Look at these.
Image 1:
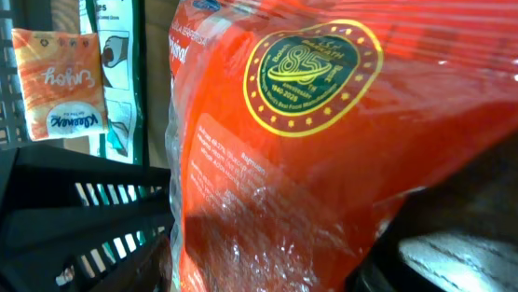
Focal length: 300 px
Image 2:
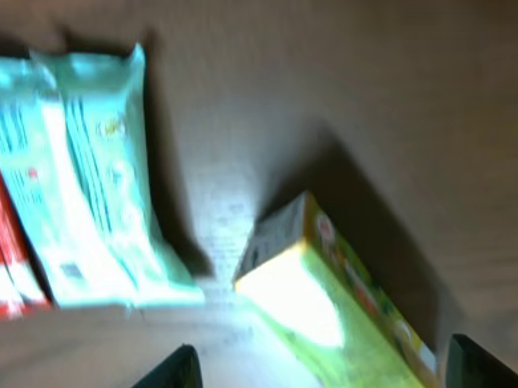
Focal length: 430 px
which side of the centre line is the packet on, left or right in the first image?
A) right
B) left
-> B)
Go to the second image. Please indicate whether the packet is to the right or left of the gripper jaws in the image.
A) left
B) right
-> A)
